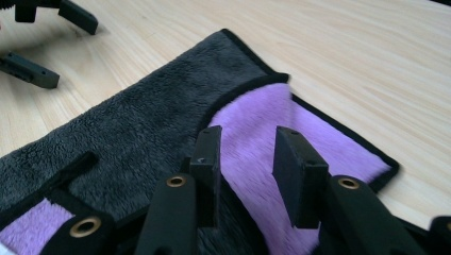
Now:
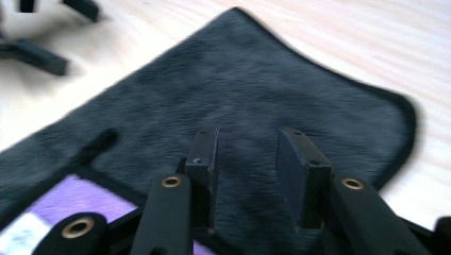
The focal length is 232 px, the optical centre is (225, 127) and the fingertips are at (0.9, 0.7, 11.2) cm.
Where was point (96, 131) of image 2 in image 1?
[76, 152]
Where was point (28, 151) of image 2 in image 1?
[8, 170]
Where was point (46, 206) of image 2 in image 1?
[16, 232]
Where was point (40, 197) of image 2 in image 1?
[13, 219]
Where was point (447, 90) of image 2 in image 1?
[434, 127]
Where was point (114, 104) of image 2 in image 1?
[98, 125]
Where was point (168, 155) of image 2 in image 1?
[146, 182]
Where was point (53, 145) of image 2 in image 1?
[33, 164]
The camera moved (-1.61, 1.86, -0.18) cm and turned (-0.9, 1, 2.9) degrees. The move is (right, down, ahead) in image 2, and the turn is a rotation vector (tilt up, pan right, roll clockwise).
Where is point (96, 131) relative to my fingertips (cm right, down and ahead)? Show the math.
In image 1: (76, 152)
Lens distortion: small
With the camera's turn undone = (76, 152) rotated by (0.9, -1, -2.9) degrees = (72, 156)
Shift in y = 156 - 131 = 25 px
Pixels from centre = 156 - 127 = 29 px
Depth = (focal length * move down - pixels from centre * move ahead) / shift = (232 * 1.86 - 29 * (-0.18)) / 25 = (431.52 - (-5.22)) / 25 = 436.74 / 25 = 17.5 cm
Right of the camera = (x - centre x) * depth / focal length = (96 - 225) * 17.5 / 232 = -9.7 cm
Down from the camera = (y - centre y) * depth / focal length = (131 - 127) * 17.5 / 232 = 0.3 cm
From the fingertips = (right, down, depth) - fingertips = (-9.7, 0.3, 17.5) - (0.9, 0.7, 11.2) = (-10.6, -0.4, 6.3) cm
Between the fingers? no
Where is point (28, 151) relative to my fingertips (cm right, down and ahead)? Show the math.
In image 1: (8, 170)
Lens distortion: small
With the camera's turn undone = (8, 170) rotated by (0.9, -1, -2.9) degrees = (3, 178)
Shift in y = 178 - 151 = 27 px
Pixels from centre = 178 - 127 = 51 px
Depth = (focal length * move down - pixels from centre * move ahead) / shift = (232 * 1.86 - 51 * (-0.18)) / 27 = (431.52 - (-9.18)) / 27 = 440.7 / 27 = 16.3 cm
Right of the camera ≈ -14.0 cm
Down from the camera ≈ 1.7 cm
From the fingertips = (right, down, depth) - fingertips = (-14.0, 1.7, 16.3) - (0.9, 0.7, 11.2) = (-14.9, 1.0, 5.1) cm
Between the fingers? no
